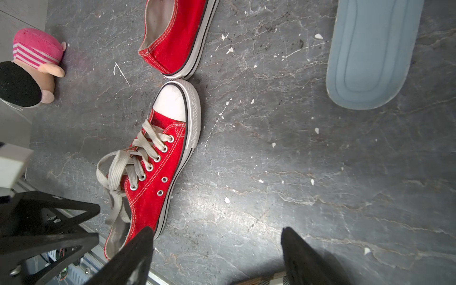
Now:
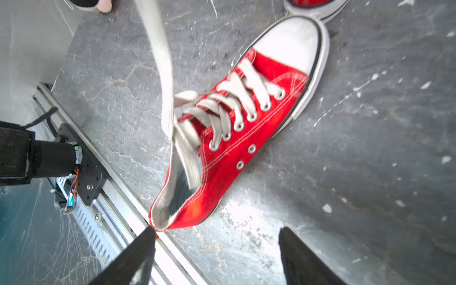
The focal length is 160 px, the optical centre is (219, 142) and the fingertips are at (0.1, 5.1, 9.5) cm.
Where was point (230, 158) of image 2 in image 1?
[150, 191]
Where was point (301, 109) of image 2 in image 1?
[196, 138]
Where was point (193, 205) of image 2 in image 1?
[135, 231]
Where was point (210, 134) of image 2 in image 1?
[128, 180]
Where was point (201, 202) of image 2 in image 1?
[138, 227]
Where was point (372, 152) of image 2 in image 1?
[239, 153]
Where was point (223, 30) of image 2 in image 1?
[135, 94]
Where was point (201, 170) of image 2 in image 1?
[129, 205]
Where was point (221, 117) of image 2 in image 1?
[134, 166]
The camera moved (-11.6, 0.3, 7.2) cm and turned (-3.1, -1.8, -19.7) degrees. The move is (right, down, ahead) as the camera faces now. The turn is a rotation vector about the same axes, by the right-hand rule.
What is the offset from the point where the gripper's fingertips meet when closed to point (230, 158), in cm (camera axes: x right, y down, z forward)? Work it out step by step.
Same point in image 1: (150, 191)
Lens distortion: small
Without the rotation = (150, 191) rotated by (3.1, 1.8, 19.7) degrees = (146, 157)
Disparity in x = 146 - 230 = -84 px
Pixels from centre = 146 - 219 = -73 px
Depth = (focal length · move right - pixels from centre · move ahead) / disparity = (160 · (-11.6) - (-73) · 7.2) / (-84) = (-1856 - (-525.6)) / (-84) = -1330.4 / (-84) = 15.8 cm
Right of the camera = (x - centre x) · depth / focal length = (230 - 219) · 15.8 / 160 = 1.1 cm
Down from the camera = (y - centre y) · depth / focal length = (158 - 142) · 15.8 / 160 = 1.6 cm
Offset = (right, down, depth) - fingertips = (1.1, 1.6, 15.8) - (0.1, 5.1, 9.5) = (1.0, -3.5, 6.3) cm
If I closed now, would that point be between the fingertips? no
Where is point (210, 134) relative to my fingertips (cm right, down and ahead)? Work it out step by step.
Same point in image 1: (128, 180)
Lens distortion: small
Without the rotation = (128, 180) rotated by (3.1, 1.8, 19.7) degrees = (129, 139)
Disparity in x = 129 - 210 = -81 px
Pixels from centre = 129 - 219 = -90 px
Depth = (focal length · move right - pixels from centre · move ahead) / disparity = (160 · (-11.6) - (-90) · 7.2) / (-81) = (-1856 - (-648)) / (-81) = -1208 / (-81) = 14.9 cm
Right of the camera = (x - centre x) · depth / focal length = (210 - 219) · 14.9 / 160 = -0.8 cm
Down from the camera = (y - centre y) · depth / focal length = (134 - 142) · 14.9 / 160 = -0.7 cm
Offset = (right, down, depth) - fingertips = (-0.8, -0.7, 14.9) - (0.1, 5.1, 9.5) = (-0.9, -5.8, 5.4) cm
If I closed now, would that point be between the fingertips? no
